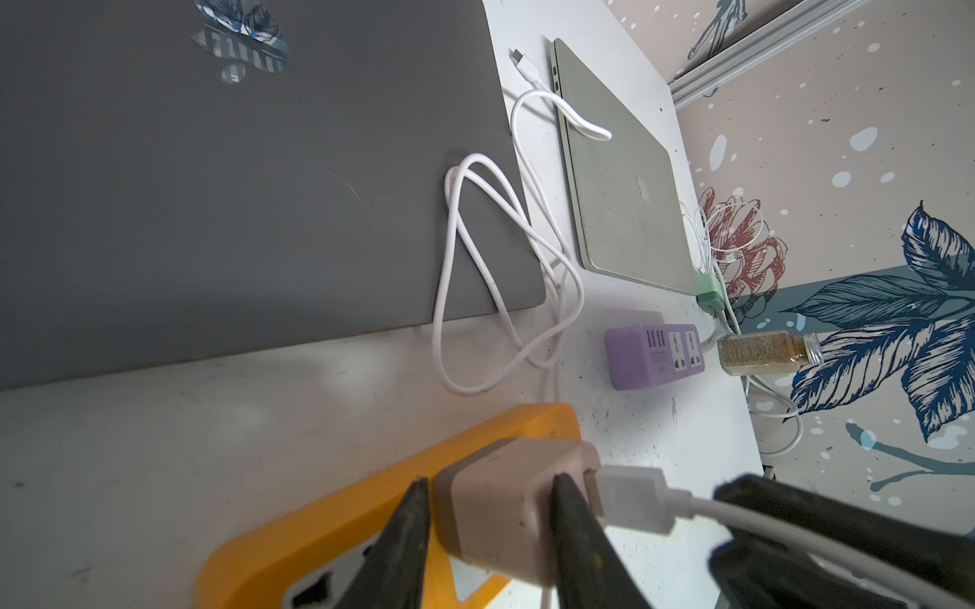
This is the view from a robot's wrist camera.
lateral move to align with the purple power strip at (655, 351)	140 millimeters to the right.
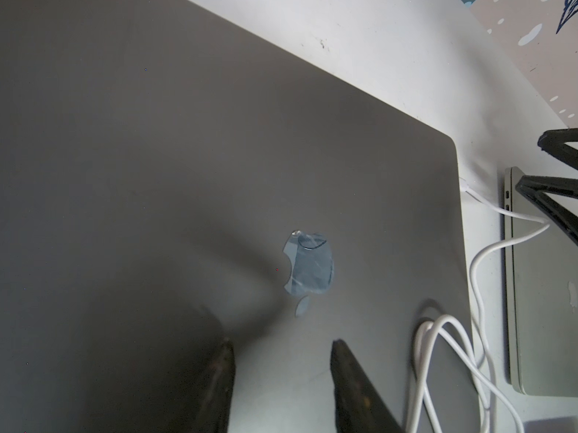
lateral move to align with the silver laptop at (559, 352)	300 millimeters to the right.
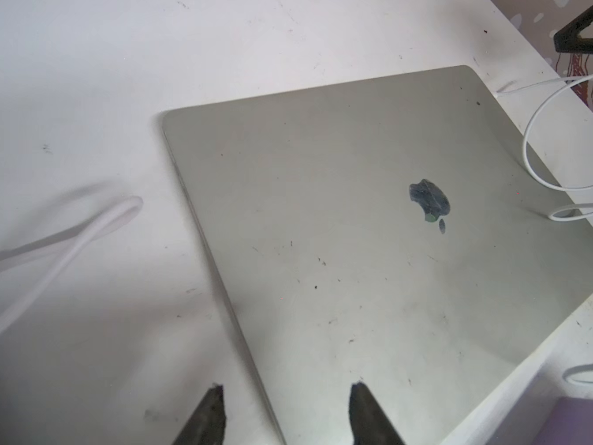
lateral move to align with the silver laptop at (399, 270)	68 millimeters to the right.
